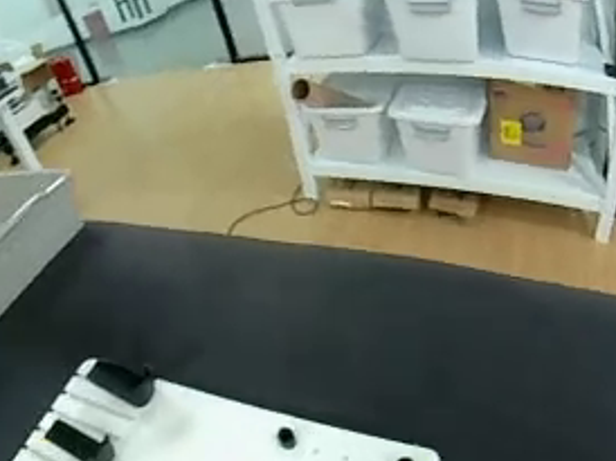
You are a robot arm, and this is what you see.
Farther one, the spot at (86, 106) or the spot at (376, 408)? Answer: The spot at (86, 106)
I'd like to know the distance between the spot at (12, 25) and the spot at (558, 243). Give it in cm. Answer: Approximately 497 cm
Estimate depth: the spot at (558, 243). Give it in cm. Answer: Approximately 150 cm
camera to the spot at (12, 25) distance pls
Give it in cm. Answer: Approximately 389 cm
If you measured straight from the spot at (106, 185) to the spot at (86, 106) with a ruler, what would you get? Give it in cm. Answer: Approximately 172 cm
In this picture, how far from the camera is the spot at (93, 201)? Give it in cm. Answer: Approximately 227 cm
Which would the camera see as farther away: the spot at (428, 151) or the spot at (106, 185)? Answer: The spot at (106, 185)
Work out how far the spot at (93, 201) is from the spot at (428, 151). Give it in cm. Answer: Approximately 165 cm
